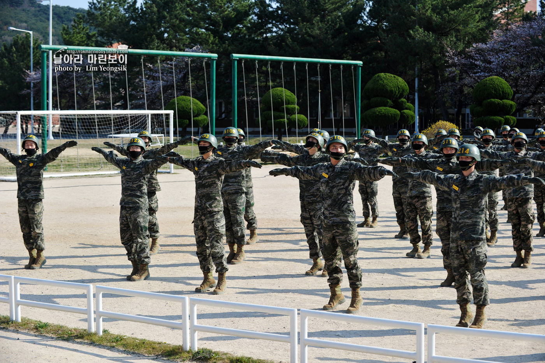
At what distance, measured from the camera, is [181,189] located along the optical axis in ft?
135

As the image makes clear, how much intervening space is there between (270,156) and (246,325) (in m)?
4.31

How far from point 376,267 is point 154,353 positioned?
848 cm

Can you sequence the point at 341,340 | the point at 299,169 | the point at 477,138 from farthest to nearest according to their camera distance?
the point at 477,138
the point at 299,169
the point at 341,340

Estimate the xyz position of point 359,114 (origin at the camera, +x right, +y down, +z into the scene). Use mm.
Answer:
(3854, -2974, 53687)

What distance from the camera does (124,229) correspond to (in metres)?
19.2

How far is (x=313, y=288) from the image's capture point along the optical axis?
706 inches

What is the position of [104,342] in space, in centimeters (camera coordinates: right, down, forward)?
(-184, 176, 1330)

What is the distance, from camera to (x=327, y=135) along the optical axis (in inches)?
945

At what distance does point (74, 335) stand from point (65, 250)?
33.2ft

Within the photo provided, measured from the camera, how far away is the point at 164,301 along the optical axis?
17.1 m

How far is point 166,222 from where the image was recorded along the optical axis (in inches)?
1161

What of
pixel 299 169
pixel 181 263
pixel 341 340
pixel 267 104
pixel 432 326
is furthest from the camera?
pixel 267 104

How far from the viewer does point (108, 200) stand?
3641cm

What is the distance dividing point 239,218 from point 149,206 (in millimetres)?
2577

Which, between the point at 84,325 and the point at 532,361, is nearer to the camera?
the point at 532,361

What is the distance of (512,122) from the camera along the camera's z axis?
65375 mm

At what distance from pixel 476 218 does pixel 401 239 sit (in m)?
11.2

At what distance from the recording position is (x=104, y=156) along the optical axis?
20406 millimetres

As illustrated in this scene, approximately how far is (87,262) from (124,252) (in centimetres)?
173

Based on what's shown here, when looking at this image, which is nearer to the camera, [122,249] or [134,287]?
[134,287]

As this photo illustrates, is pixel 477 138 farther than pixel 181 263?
Yes

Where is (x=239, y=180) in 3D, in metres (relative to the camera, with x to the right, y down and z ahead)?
(-0.58, -0.02, 21.78)
